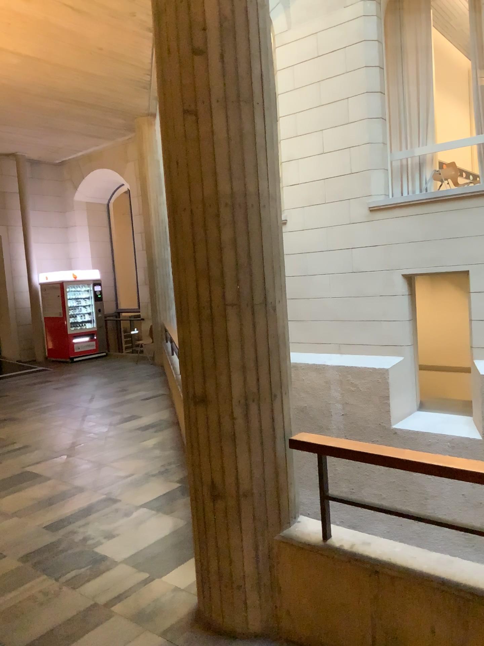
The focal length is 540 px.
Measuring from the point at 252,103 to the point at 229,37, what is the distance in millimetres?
280

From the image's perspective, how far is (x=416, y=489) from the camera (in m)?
2.09

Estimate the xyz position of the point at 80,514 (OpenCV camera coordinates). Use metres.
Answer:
(-1.15, 1.43, 3.86)

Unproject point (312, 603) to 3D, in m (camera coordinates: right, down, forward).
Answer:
(0.31, 1.26, 2.36)

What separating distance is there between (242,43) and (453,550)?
7.31ft

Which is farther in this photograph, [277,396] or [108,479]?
[108,479]

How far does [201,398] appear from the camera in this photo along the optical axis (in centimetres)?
243

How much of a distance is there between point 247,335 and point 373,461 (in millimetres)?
741

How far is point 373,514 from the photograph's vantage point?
89.0 inches

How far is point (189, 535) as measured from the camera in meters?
3.32

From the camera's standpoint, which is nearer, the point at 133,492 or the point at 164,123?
the point at 164,123

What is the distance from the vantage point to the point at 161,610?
2670mm

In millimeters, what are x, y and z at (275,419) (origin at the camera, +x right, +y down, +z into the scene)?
(155, 472, 2461)

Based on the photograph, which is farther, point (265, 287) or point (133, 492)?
point (133, 492)

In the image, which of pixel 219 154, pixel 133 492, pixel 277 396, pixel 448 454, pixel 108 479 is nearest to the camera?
pixel 448 454

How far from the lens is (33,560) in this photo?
327cm

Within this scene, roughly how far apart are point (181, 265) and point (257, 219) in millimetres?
392

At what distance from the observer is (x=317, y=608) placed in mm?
2342

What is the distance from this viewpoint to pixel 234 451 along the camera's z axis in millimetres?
2389

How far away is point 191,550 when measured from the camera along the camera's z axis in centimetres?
265

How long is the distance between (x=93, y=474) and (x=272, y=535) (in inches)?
102

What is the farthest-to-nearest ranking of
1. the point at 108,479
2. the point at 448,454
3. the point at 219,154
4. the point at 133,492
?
the point at 108,479 > the point at 133,492 > the point at 219,154 > the point at 448,454

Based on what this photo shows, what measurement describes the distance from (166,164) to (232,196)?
36 cm
